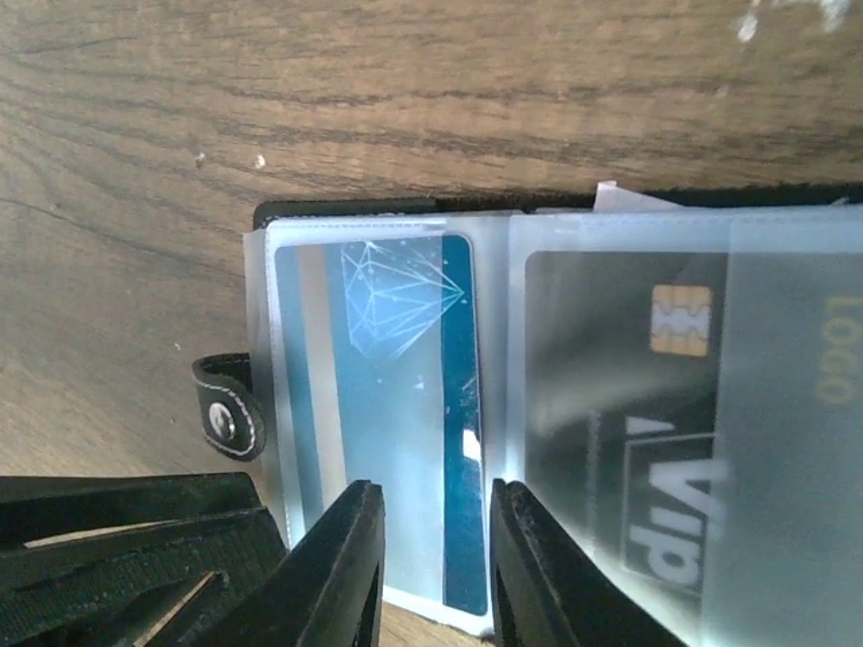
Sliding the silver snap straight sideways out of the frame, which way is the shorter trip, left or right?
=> Left.
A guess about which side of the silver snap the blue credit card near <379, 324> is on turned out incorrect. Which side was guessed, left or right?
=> Left.
